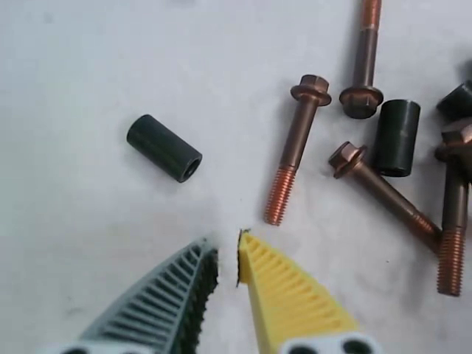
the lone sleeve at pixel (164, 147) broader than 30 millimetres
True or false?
False.

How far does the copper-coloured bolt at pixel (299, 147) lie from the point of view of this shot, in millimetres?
Approx. 170 millimetres.

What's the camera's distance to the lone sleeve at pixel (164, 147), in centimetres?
Approx. 16.4 centimetres.

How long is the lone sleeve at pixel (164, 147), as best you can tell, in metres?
Approx. 0.039 metres.

